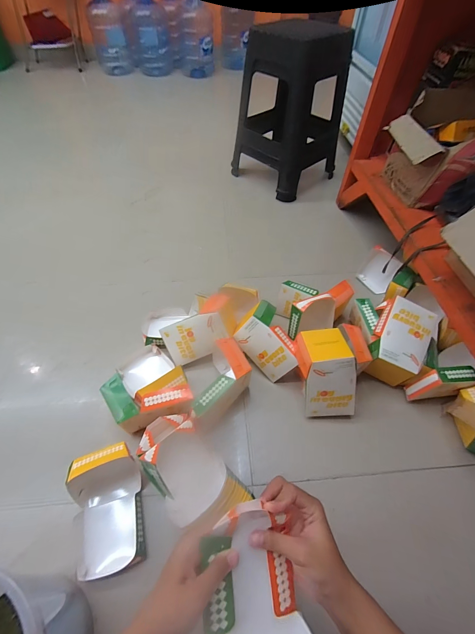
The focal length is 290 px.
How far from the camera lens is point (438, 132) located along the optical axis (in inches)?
33.45

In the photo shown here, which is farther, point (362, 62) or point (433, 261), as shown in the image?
point (362, 62)

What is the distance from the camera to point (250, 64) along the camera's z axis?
1.065m

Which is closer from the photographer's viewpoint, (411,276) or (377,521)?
(377,521)

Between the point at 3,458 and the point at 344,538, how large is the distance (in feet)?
2.578

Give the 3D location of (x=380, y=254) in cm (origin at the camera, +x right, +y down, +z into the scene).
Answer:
(45.2, -19.7, 91.1)

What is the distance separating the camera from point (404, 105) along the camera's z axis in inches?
39.02

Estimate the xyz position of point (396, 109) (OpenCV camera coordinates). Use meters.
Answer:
(0.553, -0.719, 1.003)

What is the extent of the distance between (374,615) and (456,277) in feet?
2.231

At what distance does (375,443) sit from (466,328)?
0.337 m

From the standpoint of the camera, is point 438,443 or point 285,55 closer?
point 438,443

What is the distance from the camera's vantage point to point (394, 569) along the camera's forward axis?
2.023ft

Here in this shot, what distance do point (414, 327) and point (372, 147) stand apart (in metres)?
0.765

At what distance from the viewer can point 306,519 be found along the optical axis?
0.328m

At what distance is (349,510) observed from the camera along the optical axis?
68.4cm

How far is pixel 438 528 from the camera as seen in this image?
62.0cm

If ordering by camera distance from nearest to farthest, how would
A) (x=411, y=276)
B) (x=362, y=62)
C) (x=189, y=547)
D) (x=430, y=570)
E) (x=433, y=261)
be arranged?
(x=189, y=547) < (x=430, y=570) < (x=433, y=261) < (x=411, y=276) < (x=362, y=62)

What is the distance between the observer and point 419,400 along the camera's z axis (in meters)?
0.671

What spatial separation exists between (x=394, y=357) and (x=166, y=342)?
0.533 meters

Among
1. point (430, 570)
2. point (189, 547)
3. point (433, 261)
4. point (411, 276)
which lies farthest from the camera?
point (411, 276)

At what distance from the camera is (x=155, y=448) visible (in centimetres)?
47.1

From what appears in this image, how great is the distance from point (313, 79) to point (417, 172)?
48.5 centimetres

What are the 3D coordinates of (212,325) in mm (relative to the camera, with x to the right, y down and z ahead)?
(-61, 20, 698)
